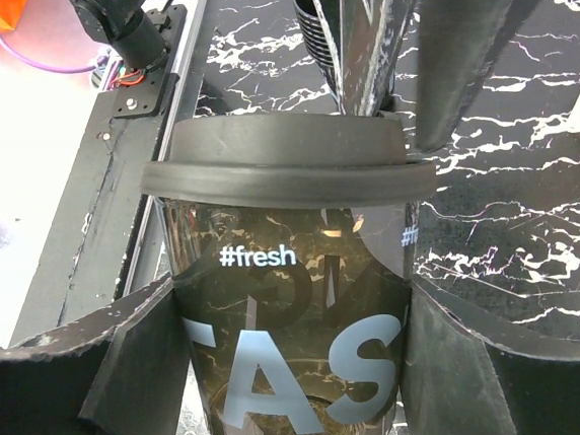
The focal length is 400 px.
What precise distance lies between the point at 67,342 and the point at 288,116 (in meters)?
0.06

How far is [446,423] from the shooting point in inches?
3.54

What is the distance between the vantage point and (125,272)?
0.44 metres

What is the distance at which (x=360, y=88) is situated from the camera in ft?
0.41

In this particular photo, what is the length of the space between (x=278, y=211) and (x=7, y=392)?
5.7cm

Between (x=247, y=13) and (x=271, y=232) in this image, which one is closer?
(x=271, y=232)

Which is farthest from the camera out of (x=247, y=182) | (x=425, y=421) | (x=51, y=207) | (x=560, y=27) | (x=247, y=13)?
(x=247, y=13)

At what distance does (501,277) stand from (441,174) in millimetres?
109

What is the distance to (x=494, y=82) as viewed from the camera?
402 millimetres

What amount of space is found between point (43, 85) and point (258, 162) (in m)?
0.68

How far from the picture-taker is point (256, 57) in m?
0.51

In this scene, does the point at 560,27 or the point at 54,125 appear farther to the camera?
the point at 54,125

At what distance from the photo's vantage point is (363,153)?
0.310 feet

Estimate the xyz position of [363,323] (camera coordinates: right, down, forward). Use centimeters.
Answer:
(1.9, 2.7, 10.1)

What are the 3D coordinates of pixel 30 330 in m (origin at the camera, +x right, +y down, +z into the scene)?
(-0.283, 0.123, 0.433)

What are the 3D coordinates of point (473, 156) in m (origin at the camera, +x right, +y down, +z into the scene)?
(0.176, -0.059, 0.377)

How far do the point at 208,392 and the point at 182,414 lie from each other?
0.927 ft

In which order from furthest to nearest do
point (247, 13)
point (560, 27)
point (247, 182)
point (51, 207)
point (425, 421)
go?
point (247, 13)
point (51, 207)
point (560, 27)
point (425, 421)
point (247, 182)

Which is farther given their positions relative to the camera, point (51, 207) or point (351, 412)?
point (51, 207)

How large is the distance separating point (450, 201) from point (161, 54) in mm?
422

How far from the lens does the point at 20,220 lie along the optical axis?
0.51 m

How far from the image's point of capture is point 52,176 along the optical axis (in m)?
0.53

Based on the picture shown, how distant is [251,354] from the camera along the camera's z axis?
10.2cm
